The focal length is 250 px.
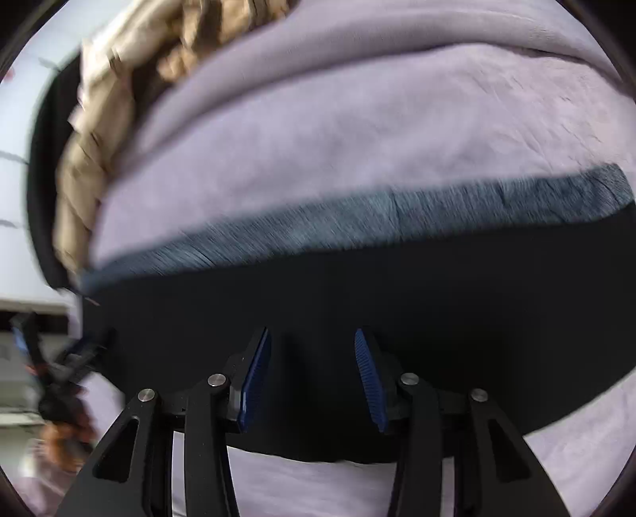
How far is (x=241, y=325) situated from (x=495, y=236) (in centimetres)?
17.9

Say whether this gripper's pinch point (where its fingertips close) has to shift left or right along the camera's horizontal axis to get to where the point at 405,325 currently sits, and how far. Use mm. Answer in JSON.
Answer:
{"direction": "right", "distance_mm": 51}

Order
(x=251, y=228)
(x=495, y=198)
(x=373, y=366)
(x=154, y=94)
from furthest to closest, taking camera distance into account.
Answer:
(x=154, y=94) > (x=251, y=228) > (x=495, y=198) > (x=373, y=366)

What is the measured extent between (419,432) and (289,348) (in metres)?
0.107

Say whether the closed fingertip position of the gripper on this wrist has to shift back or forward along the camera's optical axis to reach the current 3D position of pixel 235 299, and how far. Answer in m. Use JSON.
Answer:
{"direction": "forward", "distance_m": 0.047}

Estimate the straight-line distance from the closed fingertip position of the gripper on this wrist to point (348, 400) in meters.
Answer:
0.045

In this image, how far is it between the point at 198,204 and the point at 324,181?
0.401 feet

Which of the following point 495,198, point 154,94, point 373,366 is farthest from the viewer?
point 154,94

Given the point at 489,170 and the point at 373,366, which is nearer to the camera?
the point at 373,366

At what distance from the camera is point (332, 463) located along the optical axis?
0.126 m

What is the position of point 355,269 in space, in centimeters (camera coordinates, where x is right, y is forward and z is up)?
(2.5, 14.3, 0.1)

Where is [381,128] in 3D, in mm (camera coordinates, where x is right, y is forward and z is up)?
(46, 138, 94)

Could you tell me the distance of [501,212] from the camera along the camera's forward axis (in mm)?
113

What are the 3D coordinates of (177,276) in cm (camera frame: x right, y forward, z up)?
(-12.7, 20.5, -0.6)

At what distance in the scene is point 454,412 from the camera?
2.42 inches

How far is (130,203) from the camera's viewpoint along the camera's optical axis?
0.273 metres

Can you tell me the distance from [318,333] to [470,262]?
100 mm

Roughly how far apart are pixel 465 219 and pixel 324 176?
94 mm

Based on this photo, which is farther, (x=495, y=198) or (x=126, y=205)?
(x=126, y=205)

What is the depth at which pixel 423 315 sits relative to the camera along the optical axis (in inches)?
5.00

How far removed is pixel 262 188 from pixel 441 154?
128 millimetres

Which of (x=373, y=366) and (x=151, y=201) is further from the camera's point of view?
(x=151, y=201)

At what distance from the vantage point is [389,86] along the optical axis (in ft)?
0.454

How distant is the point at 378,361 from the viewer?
9.3 cm

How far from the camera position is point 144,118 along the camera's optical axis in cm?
25.3

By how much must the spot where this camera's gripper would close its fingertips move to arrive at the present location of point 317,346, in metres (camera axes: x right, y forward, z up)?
(0.002, 0.015, -0.009)

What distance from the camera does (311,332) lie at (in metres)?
0.147
